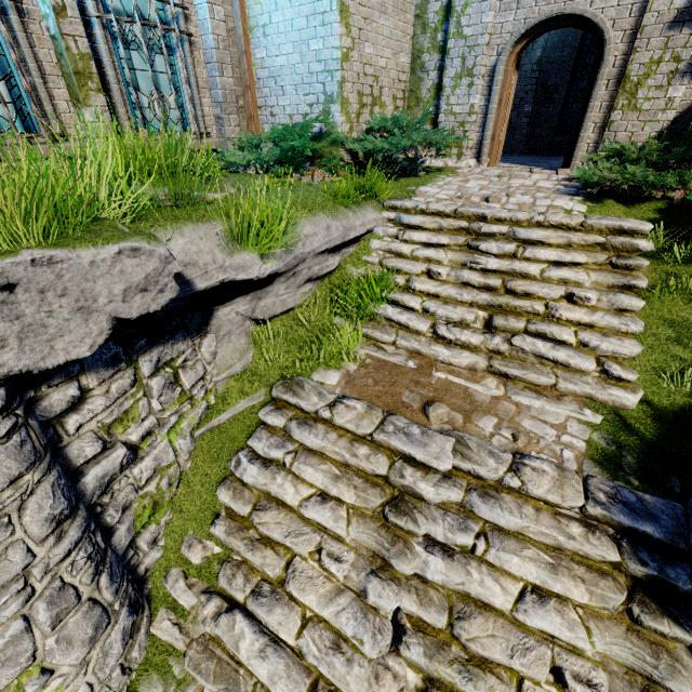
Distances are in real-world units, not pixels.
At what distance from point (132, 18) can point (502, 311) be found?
892 centimetres

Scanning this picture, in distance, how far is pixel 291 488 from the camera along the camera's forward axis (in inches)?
169

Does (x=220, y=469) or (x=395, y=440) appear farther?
(x=220, y=469)

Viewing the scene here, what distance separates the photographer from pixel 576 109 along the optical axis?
1198 centimetres

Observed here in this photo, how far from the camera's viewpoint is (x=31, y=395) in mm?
3031

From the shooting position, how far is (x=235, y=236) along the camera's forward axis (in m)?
4.50

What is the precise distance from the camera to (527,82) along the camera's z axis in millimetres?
11898

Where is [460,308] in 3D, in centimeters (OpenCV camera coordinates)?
(183, -60, 554)

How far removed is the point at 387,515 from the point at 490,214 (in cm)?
532

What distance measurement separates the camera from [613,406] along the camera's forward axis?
14.5ft

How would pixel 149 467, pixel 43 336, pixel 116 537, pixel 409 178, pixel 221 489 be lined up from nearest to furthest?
1. pixel 43 336
2. pixel 116 537
3. pixel 149 467
4. pixel 221 489
5. pixel 409 178

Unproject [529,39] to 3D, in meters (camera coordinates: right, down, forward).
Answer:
(4.03, -6.73, 7.60)

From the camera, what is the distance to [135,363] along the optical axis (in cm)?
399

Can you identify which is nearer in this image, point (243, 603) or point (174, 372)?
point (243, 603)

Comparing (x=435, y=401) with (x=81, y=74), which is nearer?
(x=435, y=401)

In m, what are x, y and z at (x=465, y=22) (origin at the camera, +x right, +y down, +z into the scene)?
(2.76, -7.47, 7.98)

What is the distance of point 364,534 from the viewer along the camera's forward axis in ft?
12.5

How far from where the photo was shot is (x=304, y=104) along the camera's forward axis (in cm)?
823

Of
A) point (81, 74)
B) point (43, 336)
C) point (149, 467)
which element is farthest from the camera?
point (81, 74)

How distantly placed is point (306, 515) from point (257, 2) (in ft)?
34.7

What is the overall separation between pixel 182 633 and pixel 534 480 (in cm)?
421

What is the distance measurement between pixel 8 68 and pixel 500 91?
9.73 meters

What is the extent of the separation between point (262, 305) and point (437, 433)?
3.23 metres
